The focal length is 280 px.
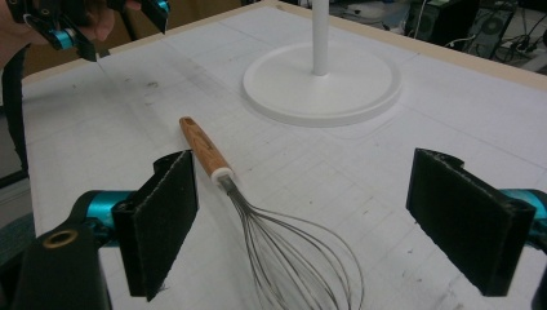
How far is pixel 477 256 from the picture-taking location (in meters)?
0.071

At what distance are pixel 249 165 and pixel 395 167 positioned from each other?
0.136 m

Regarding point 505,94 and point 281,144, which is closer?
point 281,144

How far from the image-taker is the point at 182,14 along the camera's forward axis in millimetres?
1747

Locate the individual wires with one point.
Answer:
(290, 258)

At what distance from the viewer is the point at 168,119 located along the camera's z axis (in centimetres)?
34.6

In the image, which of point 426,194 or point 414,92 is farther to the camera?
point 414,92

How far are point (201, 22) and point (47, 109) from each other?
37.9 centimetres

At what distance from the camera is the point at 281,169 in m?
0.266

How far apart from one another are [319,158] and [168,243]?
209 mm

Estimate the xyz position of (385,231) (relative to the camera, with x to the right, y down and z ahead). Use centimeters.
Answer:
(8.4, 5.8, 21.0)

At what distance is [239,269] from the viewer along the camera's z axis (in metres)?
0.198

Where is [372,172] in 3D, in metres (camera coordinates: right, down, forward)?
(0.090, 0.016, 0.254)

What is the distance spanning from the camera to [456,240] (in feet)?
0.260

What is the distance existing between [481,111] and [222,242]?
0.994ft

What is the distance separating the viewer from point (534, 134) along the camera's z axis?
0.272m

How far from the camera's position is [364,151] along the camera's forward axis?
0.899 feet

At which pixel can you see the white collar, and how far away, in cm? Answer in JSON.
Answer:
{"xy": [222, 175], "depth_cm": 23.9}
